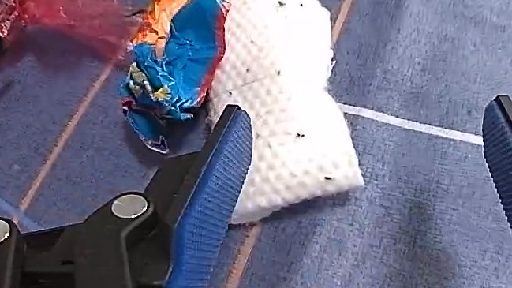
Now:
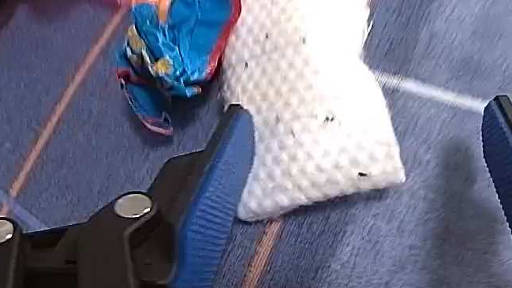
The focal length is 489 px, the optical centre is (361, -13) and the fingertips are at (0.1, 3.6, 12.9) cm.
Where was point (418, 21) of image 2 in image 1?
[375, 60]
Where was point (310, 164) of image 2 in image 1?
[284, 171]
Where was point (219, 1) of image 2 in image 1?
[207, 41]
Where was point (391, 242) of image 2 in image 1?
[353, 241]
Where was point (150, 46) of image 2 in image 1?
[150, 78]
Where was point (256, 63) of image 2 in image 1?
[238, 92]
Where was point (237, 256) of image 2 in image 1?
[224, 256]
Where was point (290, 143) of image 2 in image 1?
[268, 154]
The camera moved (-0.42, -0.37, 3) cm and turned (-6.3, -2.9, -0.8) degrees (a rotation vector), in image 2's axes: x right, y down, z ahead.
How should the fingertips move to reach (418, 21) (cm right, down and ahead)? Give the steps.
Same point in image 1: (375, 60)
Lens distortion: small
With the camera's turn undone = (375, 60) rotated by (6.3, 2.9, 0.8) degrees = (399, 6)
Disparity in x = 399 - 418 = -19 px
Pixels from centre = 399 - 361 = 38 px
Depth = (focal length * move right - pixels from centre * move ahead) / disparity = (489 * (-0.42) - 38 * 3) / (-19) = (-205.38 - 114) / (-19) = -319.38 / (-19) = 16.8 cm
Right of the camera = (x - centre x) * depth / focal length = (418 - 361) * 16.8 / 489 = 2.0 cm
Down from the camera = (y - centre y) * depth / focal length = (21 - (-13)) * 16.8 / 489 = 1.2 cm
Offset = (right, down, depth) - fingertips = (2.0, 1.2, 16.8) - (0.1, 3.6, 12.9) = (1.9, -2.4, 3.9) cm
Between the fingers? no
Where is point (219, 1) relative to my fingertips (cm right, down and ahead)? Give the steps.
Same point in image 1: (207, 41)
Lens distortion: too large to triangulate
Estimated depth ≈ 13.9 cm
Right of the camera = (x - centre x) * depth / focal length = (219 - 361) * 13.9 / 489 = -4.0 cm
Down from the camera = (y - centre y) * depth / focal length = (1 - (-13)) * 13.9 / 489 = 0.4 cm
Offset = (right, down, depth) - fingertips = (-4.0, 0.4, 13.9) - (0.1, 3.6, 12.9) = (-4.1, -3.2, 1.0) cm
Between the fingers? no
